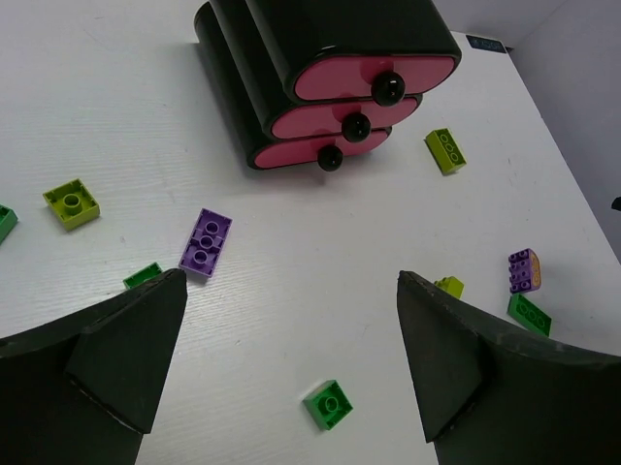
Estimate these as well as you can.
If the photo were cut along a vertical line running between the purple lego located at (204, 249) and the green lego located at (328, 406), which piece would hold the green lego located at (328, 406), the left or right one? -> right
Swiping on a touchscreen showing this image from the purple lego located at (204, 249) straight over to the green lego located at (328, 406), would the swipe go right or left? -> right
